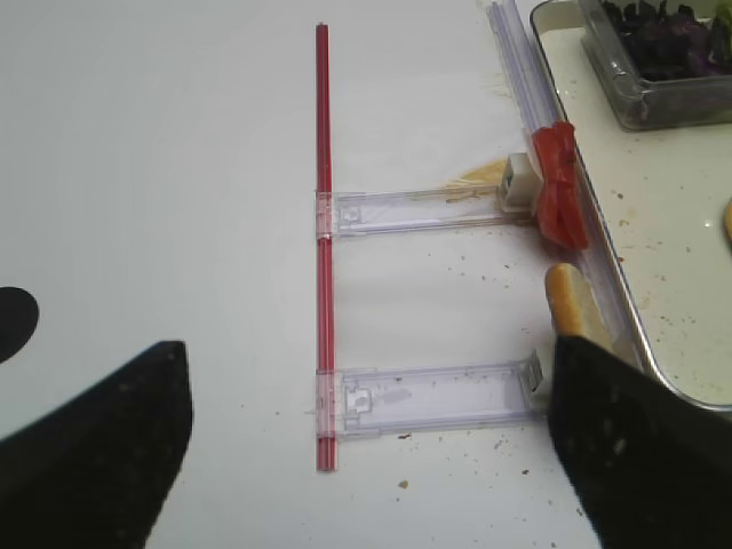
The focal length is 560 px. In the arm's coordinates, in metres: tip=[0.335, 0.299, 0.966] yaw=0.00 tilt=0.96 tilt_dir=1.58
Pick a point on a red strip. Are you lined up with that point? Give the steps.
Red strip: pixel (326, 334)
Spot straight below the gripper: (373, 523)
Error right in the image: about -0.027 m
Error up in the image: about 0.109 m
Image right, in the arm's axes = (cos(yaw), sin(yaw)) = (cos(0.00), sin(0.00)) = (1.000, 0.000)
Image up, in the arm's axes = (-sin(yaw), cos(yaw)) = (0.000, 1.000)
Move = error right * image right + error up * image up = -0.027 * (1.000, 0.000) + 0.109 * (0.000, 1.000) = (-0.027, 0.109) m
New position = tip + move = (0.335, 0.299) + (-0.027, 0.109) = (0.308, 0.408) m
Distance to move = sqrt((-0.027)^2 + 0.109^2) = 0.112 m
Lined up (within 0.02 m)? 0.112 >= 0.02, so no
